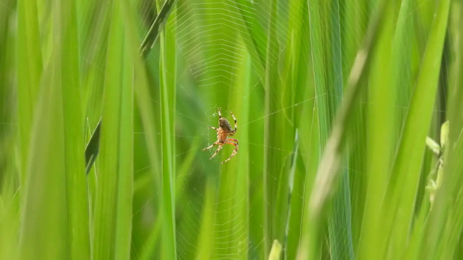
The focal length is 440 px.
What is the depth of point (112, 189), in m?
0.087
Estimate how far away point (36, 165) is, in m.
0.077
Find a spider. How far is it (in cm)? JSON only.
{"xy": [224, 136], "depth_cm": 15.4}
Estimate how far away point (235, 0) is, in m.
0.114
